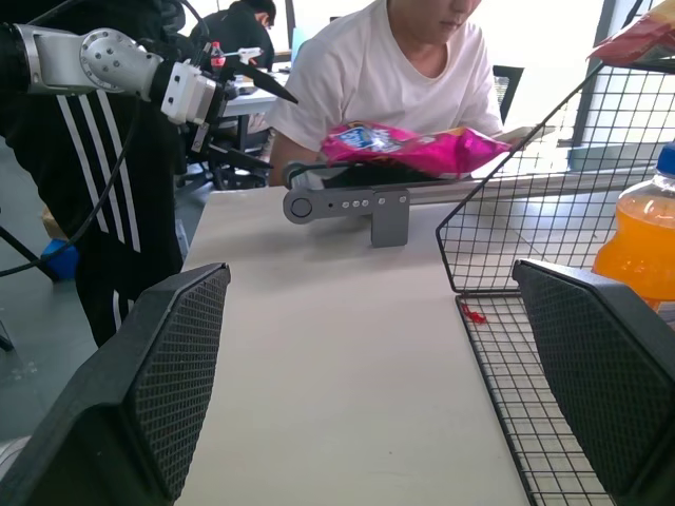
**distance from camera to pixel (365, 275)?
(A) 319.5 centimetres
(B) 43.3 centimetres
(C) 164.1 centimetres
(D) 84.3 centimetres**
B

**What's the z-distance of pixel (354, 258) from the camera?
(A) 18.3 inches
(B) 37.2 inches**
A

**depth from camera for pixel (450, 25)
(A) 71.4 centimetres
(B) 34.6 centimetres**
A

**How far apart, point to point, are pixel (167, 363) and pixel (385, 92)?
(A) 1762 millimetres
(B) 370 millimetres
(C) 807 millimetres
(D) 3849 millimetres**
C

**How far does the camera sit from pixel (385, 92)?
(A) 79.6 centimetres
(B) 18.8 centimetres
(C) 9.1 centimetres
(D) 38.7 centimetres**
A

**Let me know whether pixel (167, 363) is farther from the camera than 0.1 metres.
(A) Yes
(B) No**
B

